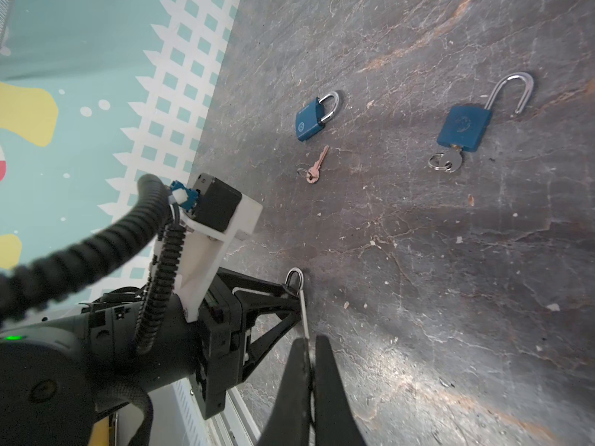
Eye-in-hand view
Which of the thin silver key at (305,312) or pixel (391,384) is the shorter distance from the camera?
Pixel (391,384)
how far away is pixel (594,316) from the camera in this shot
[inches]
Roughly 4.3 inches
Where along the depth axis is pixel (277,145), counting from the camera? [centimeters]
Roughly 35.1 centimeters
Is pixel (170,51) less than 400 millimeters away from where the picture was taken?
No
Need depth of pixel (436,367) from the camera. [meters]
Roughly 0.155 meters
